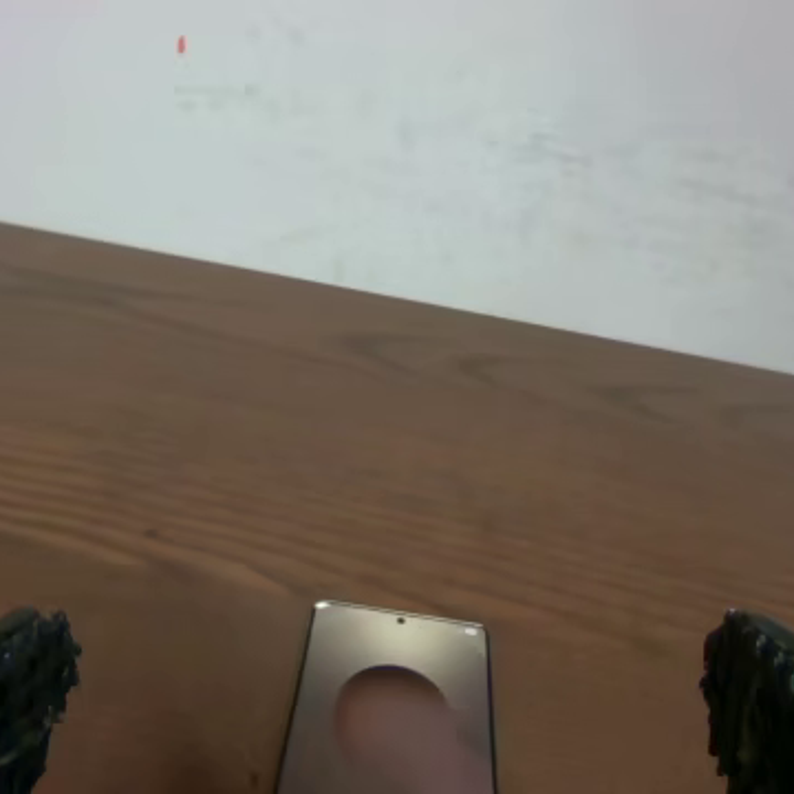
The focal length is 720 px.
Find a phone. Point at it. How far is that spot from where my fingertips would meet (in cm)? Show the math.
Where the fingertips would meet: at (384, 651), depth ≈ 9.5 cm
Phone: at (393, 702), depth ≈ 27.8 cm
Ahead = object depth − fingertip depth = 27.8 − 9.5 = 18.3 cm
Right of the fingertips ≈ 0.2 cm
Down from the fingertips ≈ 8.5 cm
Straight-line distance = √(ahead² + right² + down²) = √(18.3² + 0.2² + 8.5²) = 20.2 cm
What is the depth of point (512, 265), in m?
0.588
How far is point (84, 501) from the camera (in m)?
0.344
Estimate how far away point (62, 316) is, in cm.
49.0
